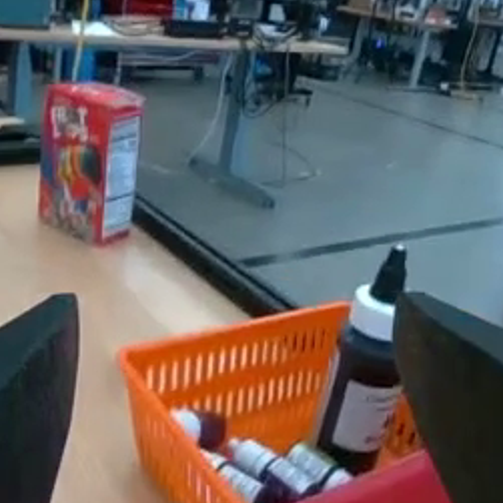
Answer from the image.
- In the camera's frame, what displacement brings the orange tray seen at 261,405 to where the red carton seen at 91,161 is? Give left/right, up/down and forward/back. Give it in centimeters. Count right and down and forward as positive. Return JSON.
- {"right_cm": -11.1, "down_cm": -14.2, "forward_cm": 16.4}
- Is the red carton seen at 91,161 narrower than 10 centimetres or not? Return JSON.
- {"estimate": true}
